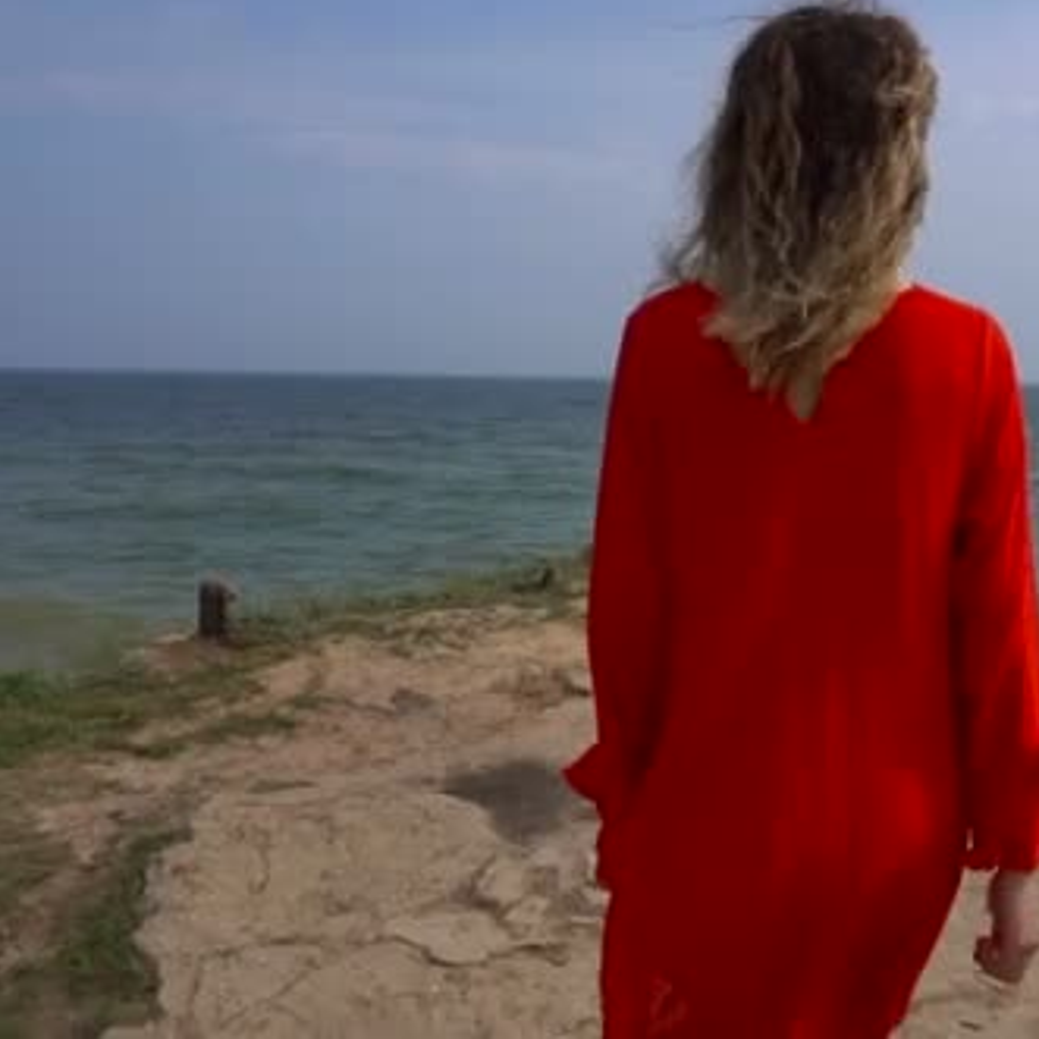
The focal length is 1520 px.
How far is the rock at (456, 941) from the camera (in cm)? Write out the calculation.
Endpoints: (390, 936), (503, 929)
True size: about 32.4 cm
Size in pixels = sqrt((503 - 390)^2 + (936 - 929)^2) = 113 px
Distance = focal length * true size / size in pixels = 1520 * 32.4 / 113 = 435.8 cm
